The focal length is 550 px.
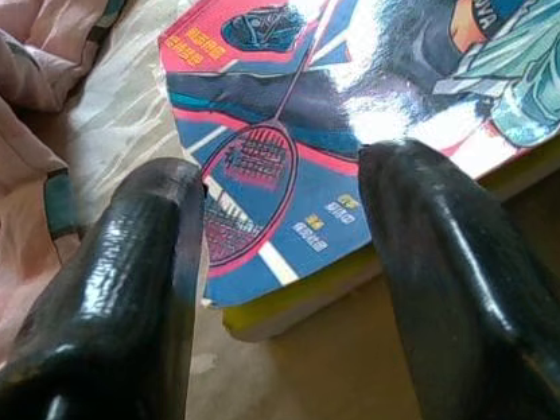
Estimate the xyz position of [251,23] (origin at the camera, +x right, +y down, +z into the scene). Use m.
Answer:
(-0.012, -0.073, 0.209)

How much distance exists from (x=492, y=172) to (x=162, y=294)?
0.315 feet

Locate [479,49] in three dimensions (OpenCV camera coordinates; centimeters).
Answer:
(5.3, -4.3, 14.3)

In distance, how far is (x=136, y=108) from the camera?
0.250 m

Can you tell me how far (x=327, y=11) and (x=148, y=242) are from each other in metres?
0.141

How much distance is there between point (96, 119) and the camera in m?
0.269

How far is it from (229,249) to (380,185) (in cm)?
6.7

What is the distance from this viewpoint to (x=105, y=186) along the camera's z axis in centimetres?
23.7

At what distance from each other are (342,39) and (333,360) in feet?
0.326

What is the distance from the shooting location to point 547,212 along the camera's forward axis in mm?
138

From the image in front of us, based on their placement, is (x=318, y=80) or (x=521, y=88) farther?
(x=318, y=80)

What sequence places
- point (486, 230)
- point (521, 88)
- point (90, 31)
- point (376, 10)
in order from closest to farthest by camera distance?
point (486, 230) < point (521, 88) < point (376, 10) < point (90, 31)

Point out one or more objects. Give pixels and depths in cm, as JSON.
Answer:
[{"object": "book", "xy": [393, 92], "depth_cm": 15.2}]

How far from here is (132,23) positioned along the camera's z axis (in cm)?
29.8

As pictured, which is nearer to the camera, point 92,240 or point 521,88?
point 92,240

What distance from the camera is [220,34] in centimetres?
21.8

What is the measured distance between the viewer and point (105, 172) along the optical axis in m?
0.242

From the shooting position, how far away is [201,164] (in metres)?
0.186
